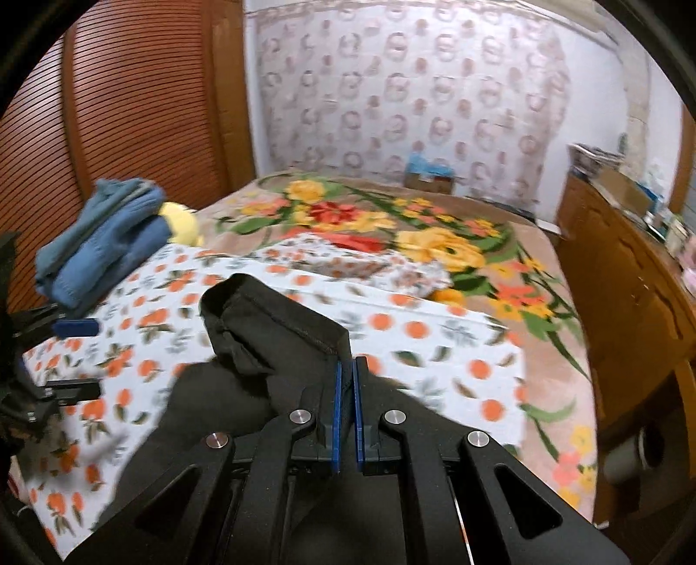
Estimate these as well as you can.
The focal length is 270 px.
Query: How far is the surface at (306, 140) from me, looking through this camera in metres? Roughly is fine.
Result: 1.9
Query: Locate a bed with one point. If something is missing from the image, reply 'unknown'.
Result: (543, 304)
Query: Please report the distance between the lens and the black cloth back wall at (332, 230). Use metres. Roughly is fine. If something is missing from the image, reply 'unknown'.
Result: unknown
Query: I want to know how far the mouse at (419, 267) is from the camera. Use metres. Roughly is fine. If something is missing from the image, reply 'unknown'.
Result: unknown
